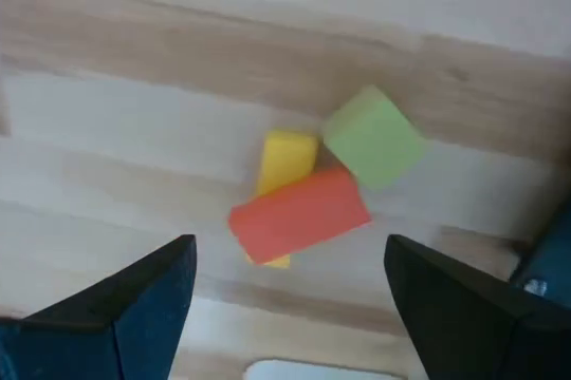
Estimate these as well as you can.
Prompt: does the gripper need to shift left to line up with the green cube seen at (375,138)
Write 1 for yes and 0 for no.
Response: 0

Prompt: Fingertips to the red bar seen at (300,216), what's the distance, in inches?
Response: 2.0 inches.

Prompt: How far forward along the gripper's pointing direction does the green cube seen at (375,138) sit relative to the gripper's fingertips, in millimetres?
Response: 46 millimetres.

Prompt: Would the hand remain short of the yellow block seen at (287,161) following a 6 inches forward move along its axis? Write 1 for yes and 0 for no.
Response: 0

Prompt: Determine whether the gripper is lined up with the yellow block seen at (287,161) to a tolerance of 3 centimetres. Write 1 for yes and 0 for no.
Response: 1

